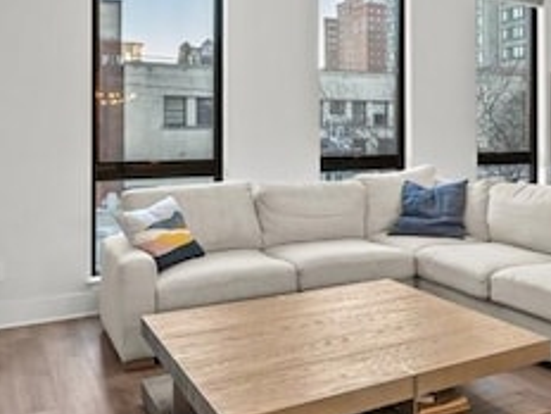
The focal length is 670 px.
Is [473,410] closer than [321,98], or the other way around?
[473,410]

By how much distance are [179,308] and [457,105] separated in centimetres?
317

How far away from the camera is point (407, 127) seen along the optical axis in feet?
18.2

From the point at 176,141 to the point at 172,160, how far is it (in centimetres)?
14

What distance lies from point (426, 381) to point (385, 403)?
0.16 meters

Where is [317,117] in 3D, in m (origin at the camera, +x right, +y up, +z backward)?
(0.34, 0.69, -5.11)

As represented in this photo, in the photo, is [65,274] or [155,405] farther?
[65,274]

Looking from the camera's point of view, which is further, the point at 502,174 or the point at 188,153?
the point at 502,174

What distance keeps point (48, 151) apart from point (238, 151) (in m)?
1.17

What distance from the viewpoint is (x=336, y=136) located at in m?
5.37

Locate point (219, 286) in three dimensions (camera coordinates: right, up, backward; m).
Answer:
(-0.24, -0.39, -3.71)

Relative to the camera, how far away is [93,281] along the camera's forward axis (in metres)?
4.69

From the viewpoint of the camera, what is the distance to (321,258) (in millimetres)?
4007

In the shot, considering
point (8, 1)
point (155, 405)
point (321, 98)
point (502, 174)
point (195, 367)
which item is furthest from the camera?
point (502, 174)

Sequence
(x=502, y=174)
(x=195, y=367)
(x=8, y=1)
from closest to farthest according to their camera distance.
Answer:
(x=195, y=367), (x=8, y=1), (x=502, y=174)

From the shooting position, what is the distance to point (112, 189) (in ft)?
15.7

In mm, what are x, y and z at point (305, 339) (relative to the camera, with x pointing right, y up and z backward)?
(139, -487, -2651)

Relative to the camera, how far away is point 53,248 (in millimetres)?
4592

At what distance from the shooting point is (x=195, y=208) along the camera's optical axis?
426cm

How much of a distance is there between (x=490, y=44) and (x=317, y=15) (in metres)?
1.95

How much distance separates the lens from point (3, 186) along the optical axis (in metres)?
4.47

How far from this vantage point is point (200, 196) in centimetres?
431

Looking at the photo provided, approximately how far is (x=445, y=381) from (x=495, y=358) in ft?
0.72
